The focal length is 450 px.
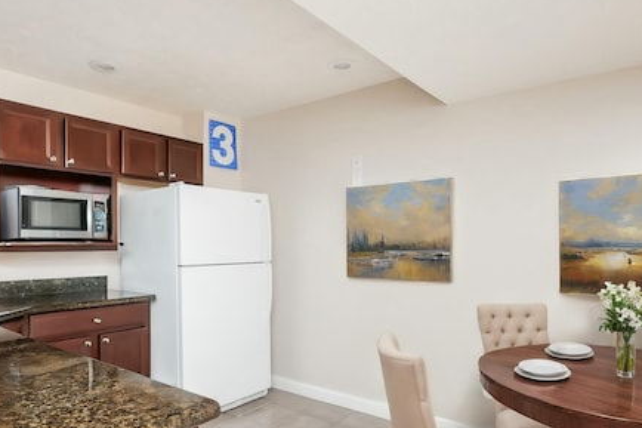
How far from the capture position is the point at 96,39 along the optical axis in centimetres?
262

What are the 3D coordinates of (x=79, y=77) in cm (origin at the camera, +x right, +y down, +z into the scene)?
(-176, -98, 321)

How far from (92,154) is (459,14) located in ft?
8.51

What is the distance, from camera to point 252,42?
2.74 metres

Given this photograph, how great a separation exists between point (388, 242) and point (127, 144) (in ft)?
7.03

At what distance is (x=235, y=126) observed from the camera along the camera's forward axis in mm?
4315

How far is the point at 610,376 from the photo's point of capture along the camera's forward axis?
189 cm

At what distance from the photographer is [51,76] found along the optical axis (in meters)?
3.17

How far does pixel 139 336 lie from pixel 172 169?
4.63 feet

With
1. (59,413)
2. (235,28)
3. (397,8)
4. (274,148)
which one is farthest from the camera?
(274,148)

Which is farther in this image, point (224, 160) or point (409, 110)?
point (224, 160)

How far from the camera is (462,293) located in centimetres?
313

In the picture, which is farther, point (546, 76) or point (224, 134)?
point (224, 134)

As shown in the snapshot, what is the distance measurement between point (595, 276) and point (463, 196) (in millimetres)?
891

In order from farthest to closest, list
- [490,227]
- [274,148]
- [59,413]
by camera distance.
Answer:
[274,148], [490,227], [59,413]

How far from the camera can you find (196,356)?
315cm

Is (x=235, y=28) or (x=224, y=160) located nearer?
(x=235, y=28)

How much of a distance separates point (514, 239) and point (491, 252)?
16 centimetres

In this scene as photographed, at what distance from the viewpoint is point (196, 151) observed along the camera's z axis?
13.1 feet

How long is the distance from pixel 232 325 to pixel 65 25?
2258mm

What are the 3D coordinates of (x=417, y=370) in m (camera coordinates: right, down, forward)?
(0.30, 0.50, 1.44)

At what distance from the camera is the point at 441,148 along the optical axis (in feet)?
10.7

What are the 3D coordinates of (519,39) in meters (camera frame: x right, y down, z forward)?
(0.92, -0.81, 2.29)
